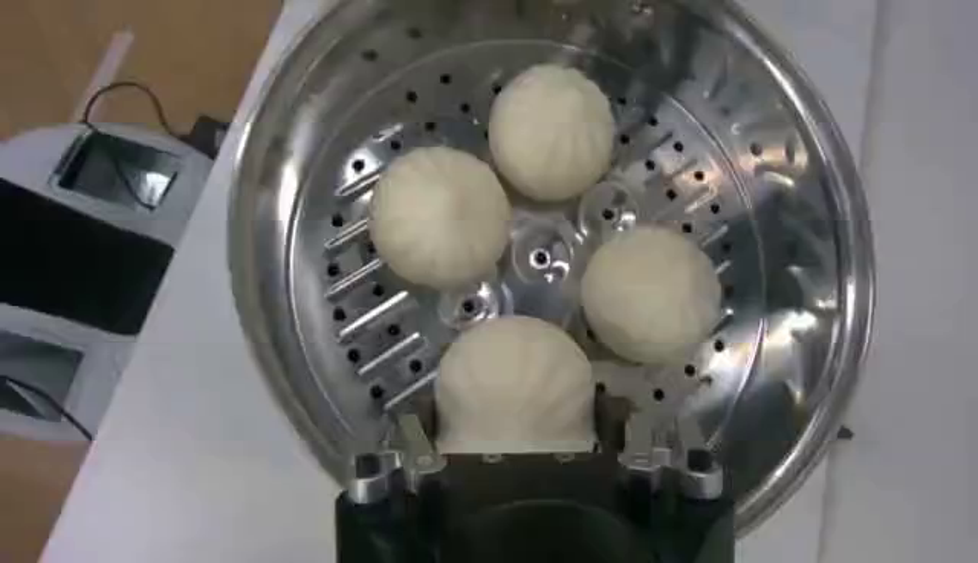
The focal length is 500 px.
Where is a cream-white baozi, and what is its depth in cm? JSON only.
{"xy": [439, 204], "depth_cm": 23.6}
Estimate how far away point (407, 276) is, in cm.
25.0
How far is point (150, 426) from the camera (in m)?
0.378
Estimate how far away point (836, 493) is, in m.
0.429
